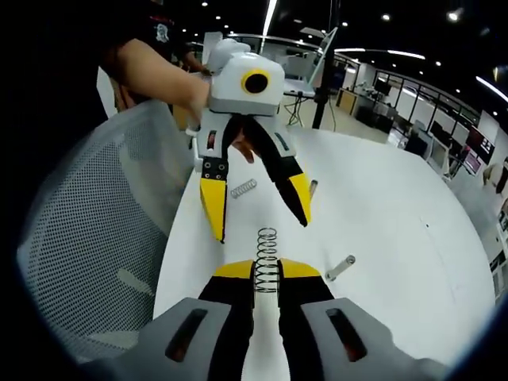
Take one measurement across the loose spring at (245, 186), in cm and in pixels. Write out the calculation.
Physical size ≈ 5.4 cm
Edge pixels: (231, 195), (256, 181)
Size in pixels = sqrt((256 - 231)^2 + (195 - 181)^2) = 29 px
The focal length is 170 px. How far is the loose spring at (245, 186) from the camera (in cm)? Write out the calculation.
Distance from the camera = focal length * physical size / size in pixels = 170 * 5.4 / 29 = 31.7 cm
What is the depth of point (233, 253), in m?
0.212
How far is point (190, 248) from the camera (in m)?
0.207
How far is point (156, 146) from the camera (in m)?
0.255
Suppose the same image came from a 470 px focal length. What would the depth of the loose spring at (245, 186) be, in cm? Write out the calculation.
Distance from the camera = focal length * physical size / size in pixels = 470 * 5.4 / 29 = 87.5 cm
